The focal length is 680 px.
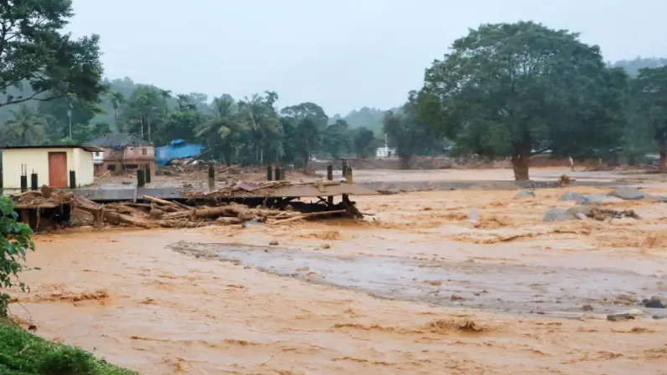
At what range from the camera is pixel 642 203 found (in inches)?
1047

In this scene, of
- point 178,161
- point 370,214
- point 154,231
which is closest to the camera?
point 154,231

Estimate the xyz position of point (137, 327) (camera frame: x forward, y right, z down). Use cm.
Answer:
(833, -240, 172)

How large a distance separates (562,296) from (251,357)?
5.35 m

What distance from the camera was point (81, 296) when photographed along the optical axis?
10.2 m

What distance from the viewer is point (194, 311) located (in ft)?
30.5

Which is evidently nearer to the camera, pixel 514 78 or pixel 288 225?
pixel 288 225

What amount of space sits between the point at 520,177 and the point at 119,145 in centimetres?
3128

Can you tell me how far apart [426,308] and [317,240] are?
8640 millimetres

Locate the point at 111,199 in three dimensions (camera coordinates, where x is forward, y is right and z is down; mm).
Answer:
(21932, -7160, 377)

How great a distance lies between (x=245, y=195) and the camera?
866 inches

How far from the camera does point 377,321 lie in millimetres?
8615

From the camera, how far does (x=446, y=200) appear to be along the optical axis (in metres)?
32.8

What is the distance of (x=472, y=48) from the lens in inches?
1707

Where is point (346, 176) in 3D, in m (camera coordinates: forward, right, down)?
(28.49, 0.54, -0.46)

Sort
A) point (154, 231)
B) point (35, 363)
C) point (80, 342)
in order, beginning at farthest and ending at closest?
point (154, 231)
point (80, 342)
point (35, 363)

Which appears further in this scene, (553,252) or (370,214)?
(370,214)

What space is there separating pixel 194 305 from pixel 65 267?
4.85 metres

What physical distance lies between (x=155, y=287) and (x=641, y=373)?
295 inches

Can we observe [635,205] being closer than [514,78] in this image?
Yes

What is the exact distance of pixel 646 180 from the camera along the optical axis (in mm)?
45376

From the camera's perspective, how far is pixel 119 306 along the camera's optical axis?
377 inches

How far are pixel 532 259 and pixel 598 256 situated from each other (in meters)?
1.44
